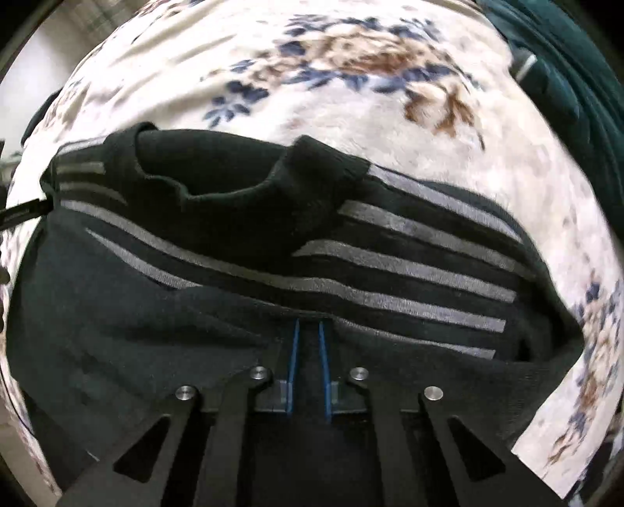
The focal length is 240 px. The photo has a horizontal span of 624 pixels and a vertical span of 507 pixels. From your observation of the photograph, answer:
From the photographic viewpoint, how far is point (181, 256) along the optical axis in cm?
11.8

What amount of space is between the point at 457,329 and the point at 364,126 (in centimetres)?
13.0

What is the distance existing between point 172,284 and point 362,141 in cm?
13.8

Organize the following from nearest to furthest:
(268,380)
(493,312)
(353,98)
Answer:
(268,380) < (493,312) < (353,98)

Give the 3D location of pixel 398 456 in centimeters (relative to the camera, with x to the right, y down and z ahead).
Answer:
(1.9, 4.1, 3.7)

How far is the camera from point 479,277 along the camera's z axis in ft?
0.34

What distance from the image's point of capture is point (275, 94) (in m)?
0.14

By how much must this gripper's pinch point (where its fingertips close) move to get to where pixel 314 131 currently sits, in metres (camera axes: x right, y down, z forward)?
(0.002, -0.120, 0.004)

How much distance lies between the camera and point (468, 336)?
0.10 meters

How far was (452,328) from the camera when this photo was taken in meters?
0.10

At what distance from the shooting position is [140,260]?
118 mm

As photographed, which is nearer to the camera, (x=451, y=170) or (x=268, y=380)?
(x=268, y=380)

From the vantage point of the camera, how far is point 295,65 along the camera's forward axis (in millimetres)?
142

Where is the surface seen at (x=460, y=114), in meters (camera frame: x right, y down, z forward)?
(0.112, -0.112, 0.126)

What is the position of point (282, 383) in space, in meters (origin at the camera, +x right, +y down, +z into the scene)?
(-0.008, 0.035, 0.065)

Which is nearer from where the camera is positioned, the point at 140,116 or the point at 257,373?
the point at 257,373

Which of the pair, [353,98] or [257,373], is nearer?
[257,373]

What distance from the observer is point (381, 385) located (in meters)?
0.06

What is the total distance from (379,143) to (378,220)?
2.34 inches

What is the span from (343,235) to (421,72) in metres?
0.16

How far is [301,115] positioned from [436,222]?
0.11 meters

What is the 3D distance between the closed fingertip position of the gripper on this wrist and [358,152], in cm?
10.7

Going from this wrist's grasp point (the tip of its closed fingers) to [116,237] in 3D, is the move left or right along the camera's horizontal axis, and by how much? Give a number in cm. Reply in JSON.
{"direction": "left", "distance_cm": 12.6}

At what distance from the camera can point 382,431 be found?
0.149ft

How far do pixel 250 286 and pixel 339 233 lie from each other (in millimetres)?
50

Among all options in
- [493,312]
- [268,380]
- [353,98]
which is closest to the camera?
[268,380]
